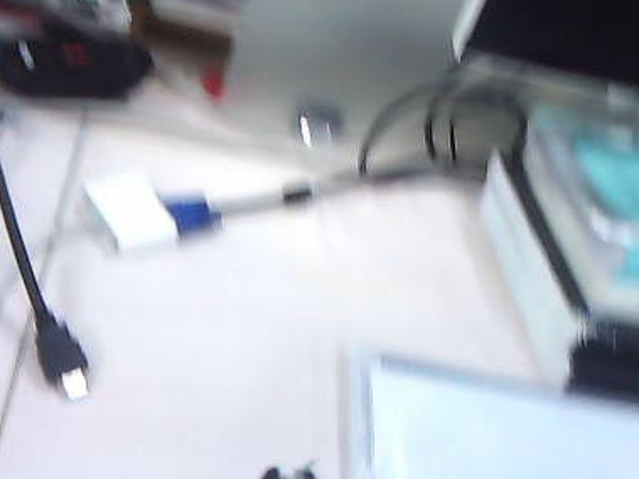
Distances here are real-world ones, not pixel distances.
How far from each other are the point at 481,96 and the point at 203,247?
262 millimetres

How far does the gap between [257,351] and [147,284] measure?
0.080 m

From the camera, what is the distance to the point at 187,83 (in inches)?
25.88

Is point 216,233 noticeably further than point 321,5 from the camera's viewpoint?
No

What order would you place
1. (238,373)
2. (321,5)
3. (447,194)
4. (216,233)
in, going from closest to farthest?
(238,373)
(216,233)
(321,5)
(447,194)

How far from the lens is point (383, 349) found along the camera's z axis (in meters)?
0.488

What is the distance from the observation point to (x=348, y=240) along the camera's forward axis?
56.4 centimetres

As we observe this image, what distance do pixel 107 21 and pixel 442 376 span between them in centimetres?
38.7

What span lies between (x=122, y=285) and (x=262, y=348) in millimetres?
92

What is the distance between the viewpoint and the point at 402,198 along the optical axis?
2.066 feet

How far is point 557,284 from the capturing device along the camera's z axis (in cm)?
51.4

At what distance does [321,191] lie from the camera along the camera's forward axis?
23.70 inches

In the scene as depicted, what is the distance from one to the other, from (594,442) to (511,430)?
0.055 metres

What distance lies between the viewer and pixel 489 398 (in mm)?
479

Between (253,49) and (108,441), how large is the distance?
0.340 metres

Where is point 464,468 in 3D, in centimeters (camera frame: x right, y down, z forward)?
(8.1, 12.7, 43.3)

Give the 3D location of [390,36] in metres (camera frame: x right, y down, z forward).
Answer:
(0.057, -0.165, 0.611)

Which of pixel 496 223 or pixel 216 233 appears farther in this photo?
pixel 496 223

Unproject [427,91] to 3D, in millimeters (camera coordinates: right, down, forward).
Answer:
(90, -123, 625)

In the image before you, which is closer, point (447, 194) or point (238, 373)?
point (238, 373)

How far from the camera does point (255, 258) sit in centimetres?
52.1

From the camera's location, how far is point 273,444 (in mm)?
412

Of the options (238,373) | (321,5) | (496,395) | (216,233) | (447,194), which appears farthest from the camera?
(447,194)
